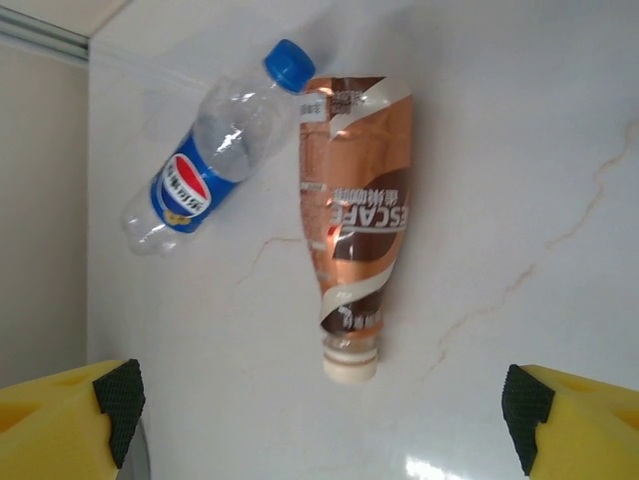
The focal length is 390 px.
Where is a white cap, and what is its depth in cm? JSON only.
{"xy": [344, 367], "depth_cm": 22.1}
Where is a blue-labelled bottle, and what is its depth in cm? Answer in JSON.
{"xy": [247, 114], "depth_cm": 27.0}
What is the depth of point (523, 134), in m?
0.19
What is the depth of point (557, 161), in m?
0.18
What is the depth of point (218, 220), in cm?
35.3
